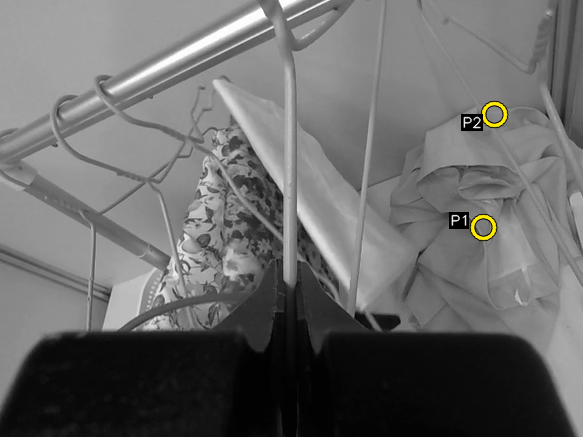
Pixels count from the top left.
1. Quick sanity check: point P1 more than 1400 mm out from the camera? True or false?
False
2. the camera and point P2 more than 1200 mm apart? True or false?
False
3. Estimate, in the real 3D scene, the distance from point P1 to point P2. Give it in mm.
Approximately 210 mm
